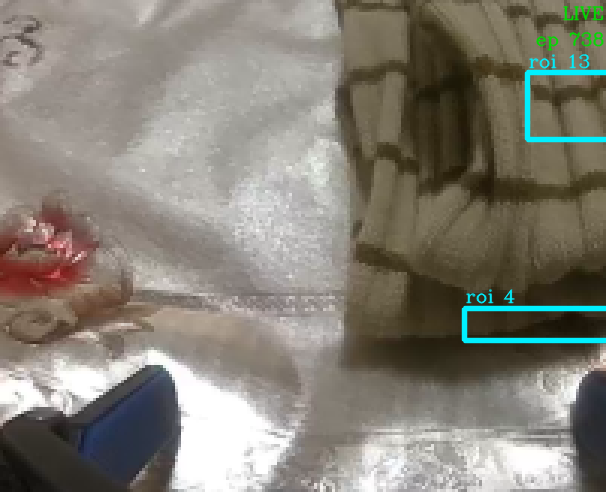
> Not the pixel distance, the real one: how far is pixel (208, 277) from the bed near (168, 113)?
6.9 cm.
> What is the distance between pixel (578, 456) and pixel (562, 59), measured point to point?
10.2 cm.
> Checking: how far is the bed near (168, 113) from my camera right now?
22.7 cm.
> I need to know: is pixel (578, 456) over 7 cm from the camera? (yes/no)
Yes.
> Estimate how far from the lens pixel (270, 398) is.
17.2 cm.
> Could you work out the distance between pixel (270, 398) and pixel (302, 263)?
4.2 cm.
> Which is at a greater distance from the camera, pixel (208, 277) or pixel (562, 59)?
Pixel (208, 277).
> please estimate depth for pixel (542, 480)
14.4 cm.
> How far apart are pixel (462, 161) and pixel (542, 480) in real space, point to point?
8.5 cm.
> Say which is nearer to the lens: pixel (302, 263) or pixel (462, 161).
Pixel (462, 161).
